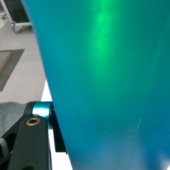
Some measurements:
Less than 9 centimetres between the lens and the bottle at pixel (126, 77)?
yes
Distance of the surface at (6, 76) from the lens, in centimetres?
Approximately 142.0 centimetres.
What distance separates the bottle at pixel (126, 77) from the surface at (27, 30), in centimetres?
Roughly 228.9 centimetres in a straight line.
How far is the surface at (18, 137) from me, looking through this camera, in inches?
About 2.5 inches from the camera.
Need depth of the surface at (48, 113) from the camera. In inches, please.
3.4 inches, roughly.
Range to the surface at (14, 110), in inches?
The camera is 13.1 inches from the surface at (14, 110).
